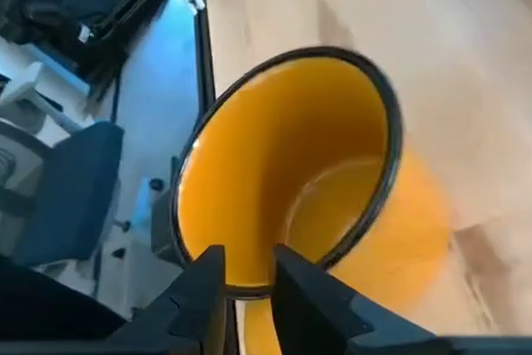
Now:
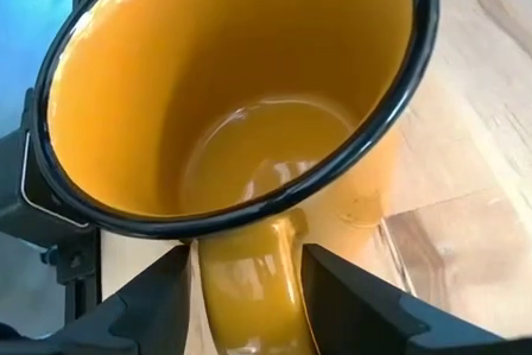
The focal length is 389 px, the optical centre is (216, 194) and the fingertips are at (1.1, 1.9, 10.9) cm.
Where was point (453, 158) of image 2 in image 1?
[516, 175]
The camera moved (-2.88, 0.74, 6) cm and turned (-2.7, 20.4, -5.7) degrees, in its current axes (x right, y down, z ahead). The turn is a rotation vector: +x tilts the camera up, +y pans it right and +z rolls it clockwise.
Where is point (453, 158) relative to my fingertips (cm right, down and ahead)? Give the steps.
Same point in image 1: (516, 175)
Lens distortion: small
Corrected for the turn = (516, 175) rotated by (2.7, -20.4, 5.7) degrees = (338, 180)
Shift in x = 338 - 453 = -115 px
Pixels from centre = 338 - 216 = 122 px
Depth = (focal length * move right - pixels from centre * move ahead) / shift = (389 * (-2.88) - 122 * 6) / (-115) = (-1120.32 - 732) / (-115) = -1852.32 / (-115) = 16.1 cm
Right of the camera = (x - centre x) * depth / focal length = (453 - 216) * 16.1 / 389 = 9.8 cm
Down from the camera = (y - centre y) * depth / focal length = (158 - 194) * 16.1 / 389 = -1.5 cm
Offset = (right, down, depth) - fingertips = (9.8, -1.5, 16.1) - (1.1, 1.9, 10.9) = (8.7, -3.4, 5.2) cm
Between the fingers? no
